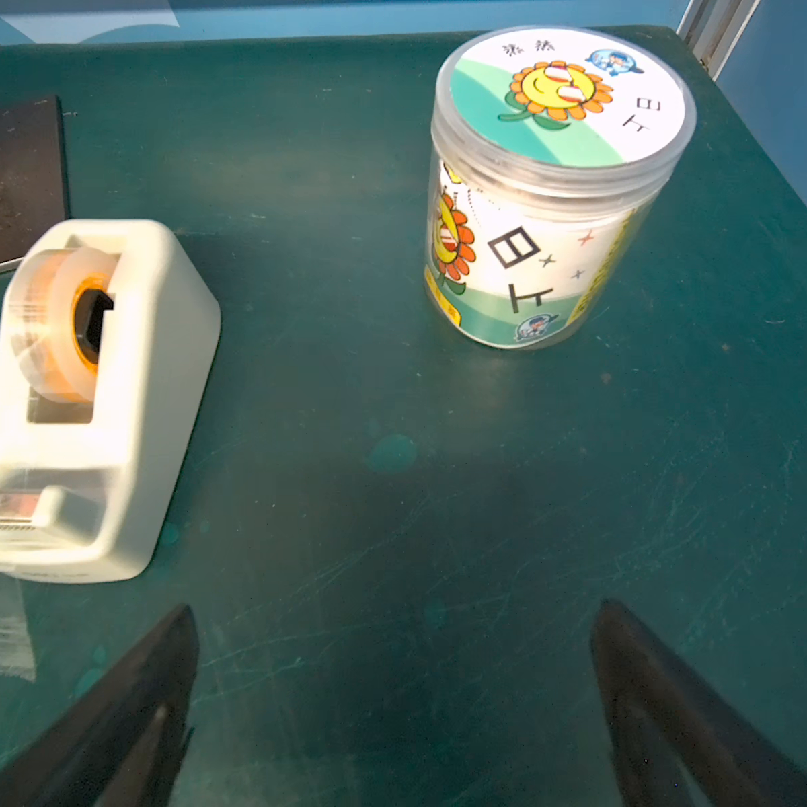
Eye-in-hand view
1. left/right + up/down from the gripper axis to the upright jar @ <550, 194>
5.5cm to the right, 7.5cm up
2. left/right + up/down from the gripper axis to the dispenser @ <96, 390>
10.3cm to the left, 1.6cm up
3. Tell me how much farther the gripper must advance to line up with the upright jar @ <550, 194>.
10.0cm
